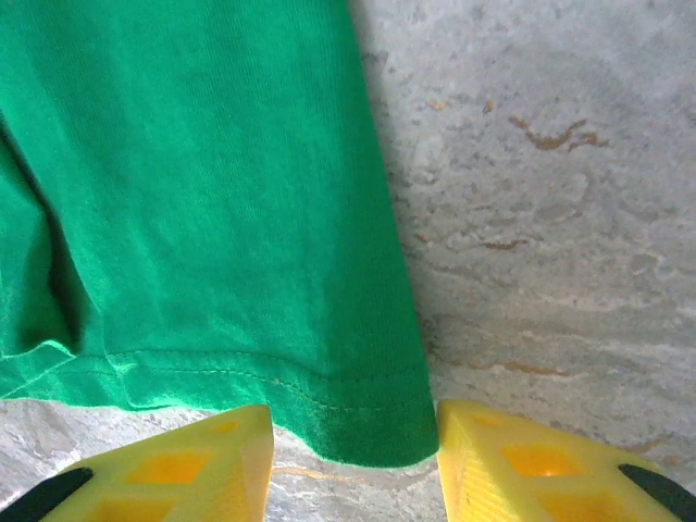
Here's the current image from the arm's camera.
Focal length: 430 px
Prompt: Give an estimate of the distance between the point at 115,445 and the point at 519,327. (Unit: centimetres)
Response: about 16.5cm

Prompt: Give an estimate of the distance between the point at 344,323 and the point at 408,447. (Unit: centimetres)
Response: about 3.1cm

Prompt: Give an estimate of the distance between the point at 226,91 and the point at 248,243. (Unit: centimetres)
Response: about 3.4cm

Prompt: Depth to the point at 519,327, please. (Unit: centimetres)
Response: about 9.1cm

